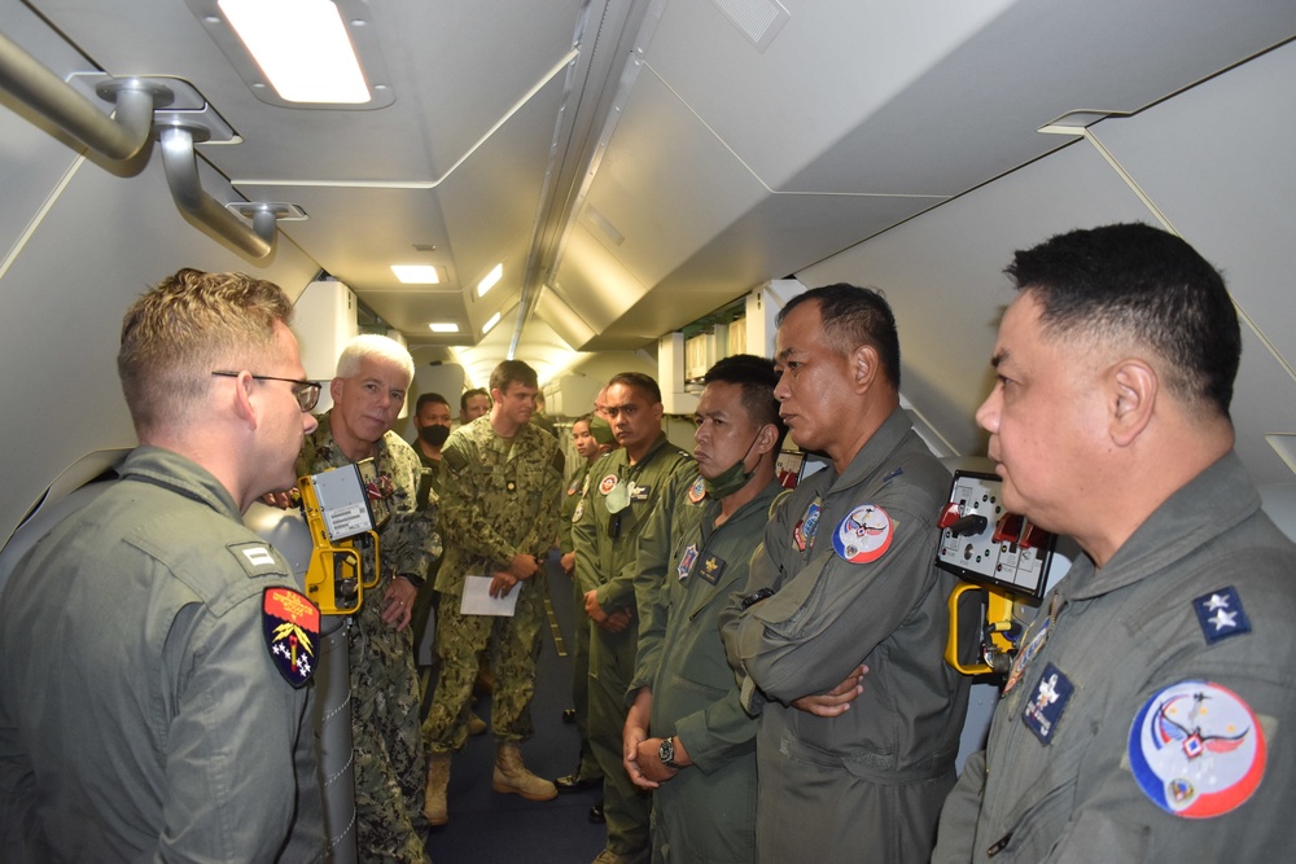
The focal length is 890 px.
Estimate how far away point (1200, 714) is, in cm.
95.0
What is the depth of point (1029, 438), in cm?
117.8
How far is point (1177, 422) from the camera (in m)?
1.084
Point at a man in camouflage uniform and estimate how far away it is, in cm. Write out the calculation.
Position in the image: (506, 555)
Edges: (443, 823), (513, 360)
Size in the image = sqrt((513 - 443)^2 + (823 - 360)^2) = 468 px
True size: about 184.4 cm
Distance = focal length * true size / size in the image = 890 * 184.4 / 468 = 350.7 cm
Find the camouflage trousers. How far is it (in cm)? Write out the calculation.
Position in the image: (503, 663)
Edges: (451, 751), (538, 573)
Size in the image = sqrt((538 - 451)^2 + (751 - 573)^2) = 198 px
True size: about 76.6 cm
Distance = focal length * true size / size in the image = 890 * 76.6 / 198 = 344.3 cm
